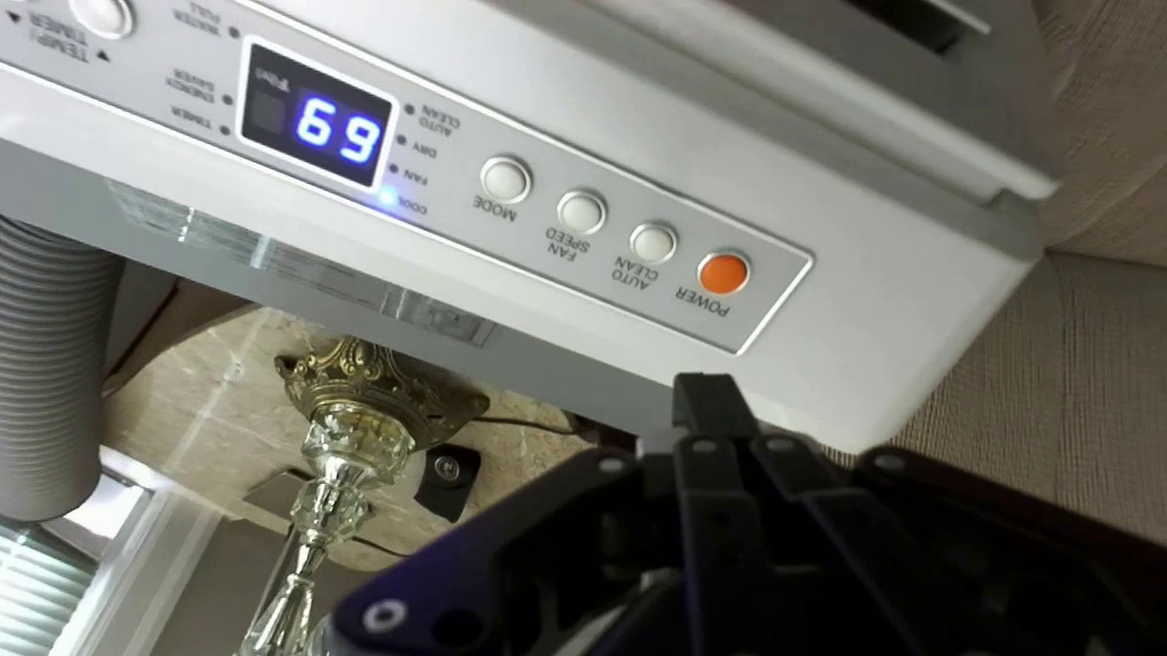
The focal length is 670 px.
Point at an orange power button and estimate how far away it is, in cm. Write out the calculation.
Position in the image: (723, 271)
Endpoints: (698, 274), (748, 274)
Apparent size = 748 − 698 = 50 px
Physical size ≈ 1.7 cm
Depth = focal length × physical size ÷ apparent size = 670 × 1.7 ÷ 50 = 22.8 cm
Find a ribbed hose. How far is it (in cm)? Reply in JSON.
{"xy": [51, 363], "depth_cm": 69.8}
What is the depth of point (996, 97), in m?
0.216
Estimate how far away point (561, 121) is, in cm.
19.5
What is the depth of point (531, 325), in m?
0.243
